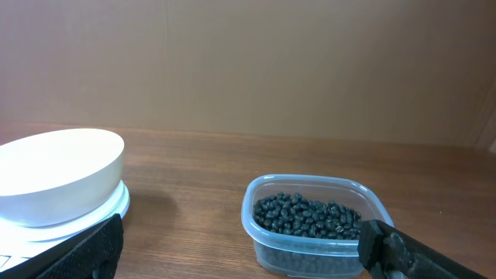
need to line the fingers up with the white bowl at pixel (60, 165), which way, left or right?
A: left
B: right
-> A: left
Would a 10 cm advance of the TCP along its approach vector fall short of the white bowl at pixel (60, 165)?
A: Yes
B: No
-> A: Yes
